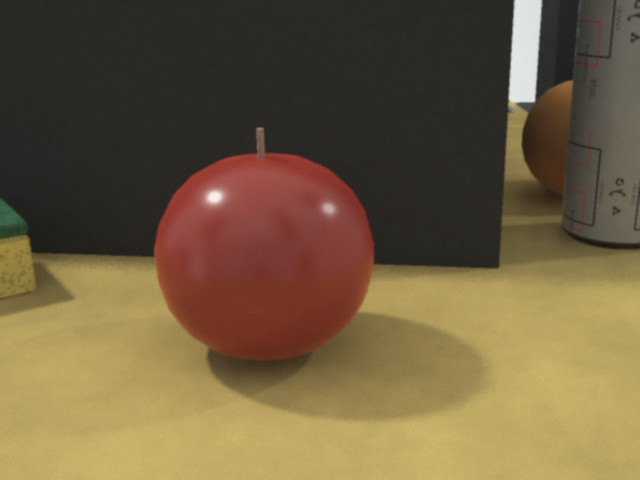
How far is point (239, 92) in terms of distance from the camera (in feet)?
1.187

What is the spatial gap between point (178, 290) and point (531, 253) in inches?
7.84

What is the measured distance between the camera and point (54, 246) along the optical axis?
40.1 centimetres

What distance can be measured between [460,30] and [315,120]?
0.246ft

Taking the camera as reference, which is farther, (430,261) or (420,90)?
(430,261)

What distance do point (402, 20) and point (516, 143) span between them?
319 mm

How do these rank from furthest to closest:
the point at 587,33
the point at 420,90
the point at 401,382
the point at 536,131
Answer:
the point at 536,131, the point at 587,33, the point at 420,90, the point at 401,382

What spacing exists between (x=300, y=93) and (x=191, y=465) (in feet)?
0.616

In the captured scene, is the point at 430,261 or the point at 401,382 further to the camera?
the point at 430,261

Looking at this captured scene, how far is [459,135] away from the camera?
0.354m

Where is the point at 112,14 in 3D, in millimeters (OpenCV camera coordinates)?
(-94, -103, 359)

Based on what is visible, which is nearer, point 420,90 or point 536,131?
point 420,90

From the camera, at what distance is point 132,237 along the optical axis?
15.48 inches

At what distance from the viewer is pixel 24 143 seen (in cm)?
38.5

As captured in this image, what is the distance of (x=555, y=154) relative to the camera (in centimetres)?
45.1

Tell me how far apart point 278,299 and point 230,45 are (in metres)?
0.152

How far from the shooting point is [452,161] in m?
0.358

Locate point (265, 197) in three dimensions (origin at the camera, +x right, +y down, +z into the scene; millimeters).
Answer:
(-18, -14, 254)

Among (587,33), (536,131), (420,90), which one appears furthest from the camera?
(536,131)

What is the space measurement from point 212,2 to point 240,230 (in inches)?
5.74

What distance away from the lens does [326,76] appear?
0.354 metres

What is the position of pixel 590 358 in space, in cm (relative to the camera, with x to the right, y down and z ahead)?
(9.8, 4.3, 28.4)

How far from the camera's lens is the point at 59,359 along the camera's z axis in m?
0.291
